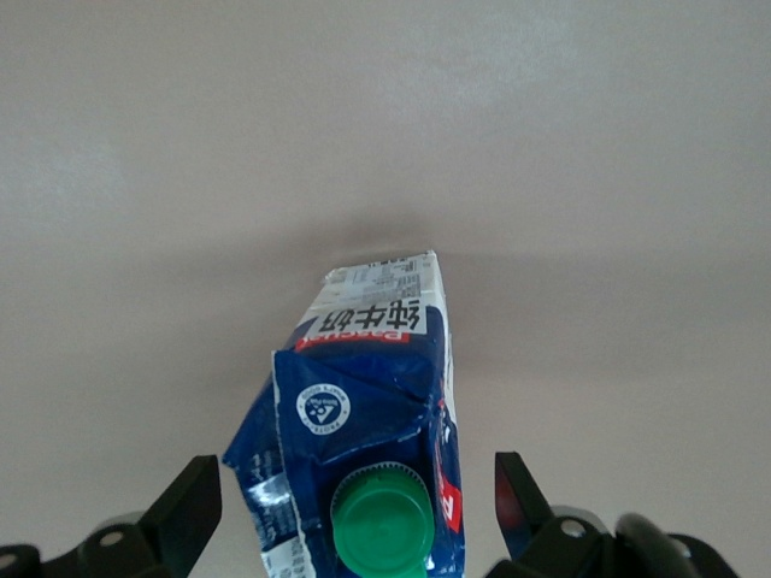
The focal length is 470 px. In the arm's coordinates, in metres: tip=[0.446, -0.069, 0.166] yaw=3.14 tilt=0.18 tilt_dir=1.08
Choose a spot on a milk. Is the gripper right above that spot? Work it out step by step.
Milk: at (363, 399)
Going straight down, the gripper lands at: (357, 460)
Offset right in the image ≈ 0.003 m
Offset up in the image ≈ 0.026 m
Image right, in the arm's axes = (cos(yaw), sin(yaw)) = (cos(3.14), sin(3.14)) = (-1.000, 0.002)
Image up, in the arm's axes = (-sin(yaw), cos(yaw)) = (-0.002, -1.000)
Move = offset right · image right + offset up · image up = 0.003 · (-1.000, 0.002) + 0.026 · (-0.002, -1.000) = (-0.003, -0.026) m
New position = tip + move = (0.446, -0.069) + (-0.003, -0.026) = (0.443, -0.095) m
Length of the move = √((-0.003)² + (-0.026)²) = 0.026 m
Lined up (within 0.02 m)? 0.026 ≥ 0.02, so no
